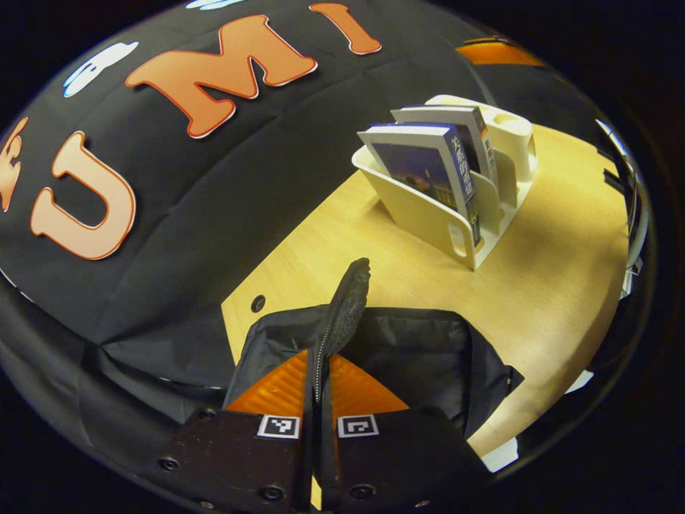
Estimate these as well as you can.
Estimate how far the blue book seen at (424,168) lies from the white bookshelf seen at (424,213) in the physical scene. In mm, please. Digits only.
79
Estimate how far pixel (476,148) lies from the grey book seen at (450,118) in the physical scene. In mm, please. Digits only.
61
Estimate how far pixel (439,269) lies from pixel (331,405) in the physical scene. In mm, please. Digits only.
345
Estimate how far pixel (180,212) lies from pixel (270,89) in the physical scene. In mm, please. Digits only.
377
Estimate how far pixel (162,366) lies from pixel (201,380) in the physical scene. In mm, please. Digits only.
175
